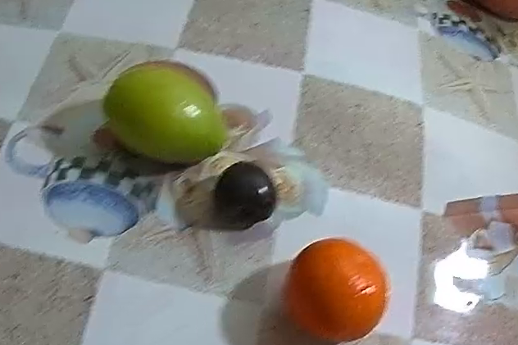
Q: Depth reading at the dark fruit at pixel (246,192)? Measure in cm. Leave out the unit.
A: 19.9
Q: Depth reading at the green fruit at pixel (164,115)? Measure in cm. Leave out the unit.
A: 19.7
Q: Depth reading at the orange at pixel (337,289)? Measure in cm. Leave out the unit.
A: 17.1
